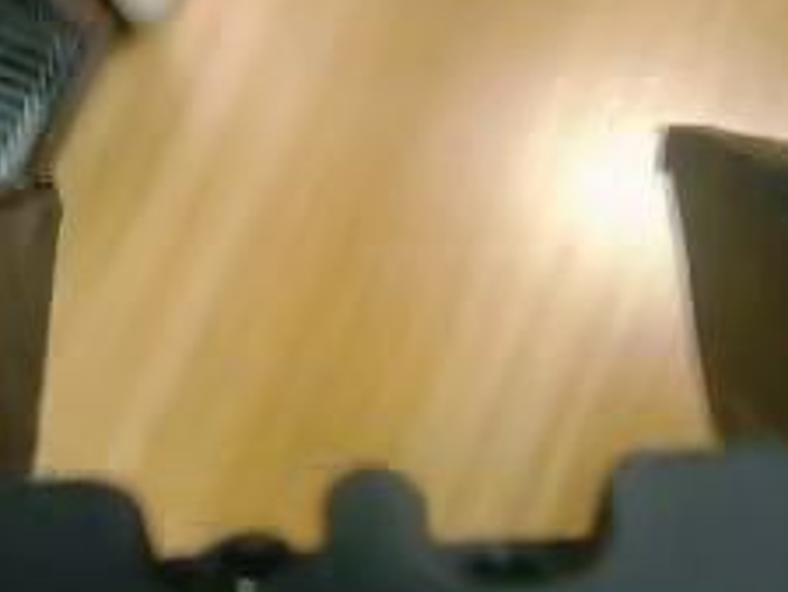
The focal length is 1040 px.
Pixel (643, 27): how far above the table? About 0 millimetres.
